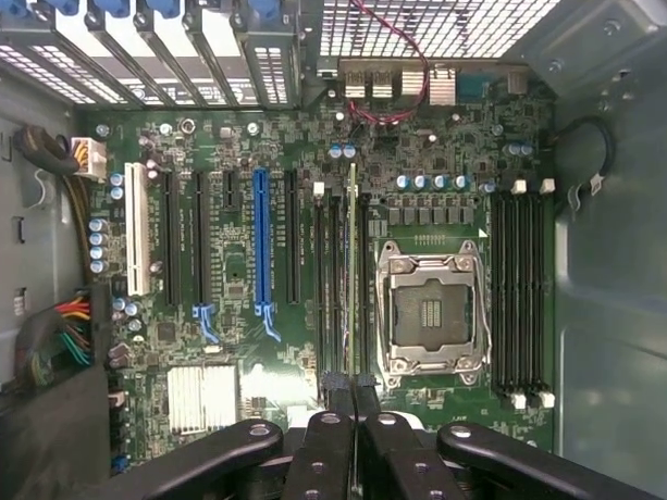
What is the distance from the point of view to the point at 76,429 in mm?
231

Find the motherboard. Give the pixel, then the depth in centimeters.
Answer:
(301, 335), 29.6 centimeters

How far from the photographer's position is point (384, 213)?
11.76 inches

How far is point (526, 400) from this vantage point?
0.290 m

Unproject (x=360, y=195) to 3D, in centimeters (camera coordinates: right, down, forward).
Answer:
(1.9, -3.8, 29.5)

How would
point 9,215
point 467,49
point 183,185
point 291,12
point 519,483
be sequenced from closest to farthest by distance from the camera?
1. point 519,483
2. point 291,12
3. point 9,215
4. point 467,49
5. point 183,185

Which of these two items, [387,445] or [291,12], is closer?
[387,445]

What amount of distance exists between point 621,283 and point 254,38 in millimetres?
237

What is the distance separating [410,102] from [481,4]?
87 millimetres

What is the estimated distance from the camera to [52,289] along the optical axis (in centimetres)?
25.5

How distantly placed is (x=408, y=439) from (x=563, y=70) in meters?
0.227

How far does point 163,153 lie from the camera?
0.288 metres

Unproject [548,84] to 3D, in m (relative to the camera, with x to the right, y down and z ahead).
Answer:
(0.128, -0.099, 0.254)

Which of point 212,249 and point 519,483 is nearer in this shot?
point 519,483

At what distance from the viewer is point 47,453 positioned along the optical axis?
205mm

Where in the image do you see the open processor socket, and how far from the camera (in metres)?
(431,307), 0.299 metres

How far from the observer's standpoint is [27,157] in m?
0.223

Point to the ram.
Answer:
(354, 260)

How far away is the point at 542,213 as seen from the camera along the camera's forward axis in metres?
0.302

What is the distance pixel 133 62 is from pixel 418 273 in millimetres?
210
